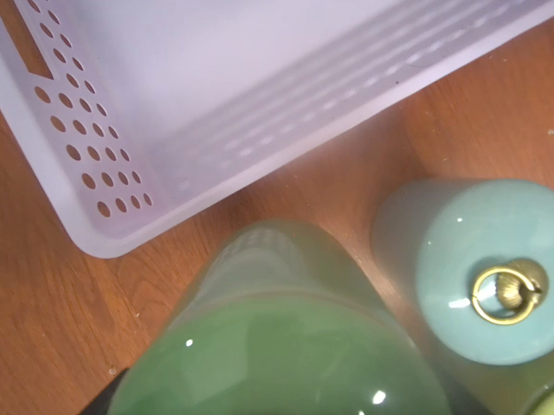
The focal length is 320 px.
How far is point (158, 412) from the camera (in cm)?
6.3
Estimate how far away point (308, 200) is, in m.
0.226
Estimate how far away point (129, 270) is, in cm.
23.1
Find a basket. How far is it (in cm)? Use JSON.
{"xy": [221, 44], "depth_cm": 21.8}
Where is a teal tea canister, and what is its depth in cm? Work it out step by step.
Position in the image: (485, 250)
Endpoints: (484, 180), (485, 363)
Span in pixels = sqrt((485 - 484)**2 + (363 - 180)**2) = 183 px
True span ~ 7.6 cm
Distance from the camera = focal length * true span / span in pixels = 320 * 7.6 / 183 = 13.3 cm
